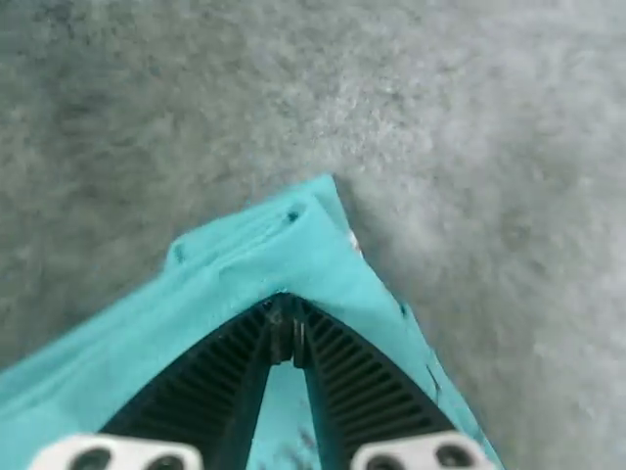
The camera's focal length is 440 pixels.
The depth of the surface at (226,299) is 135mm.
Between the surface at (59,232) and the surface at (496,427), the nearer to the camera turns out to be the surface at (59,232).
The depth at the teal shirt near (293,251) is 133mm.
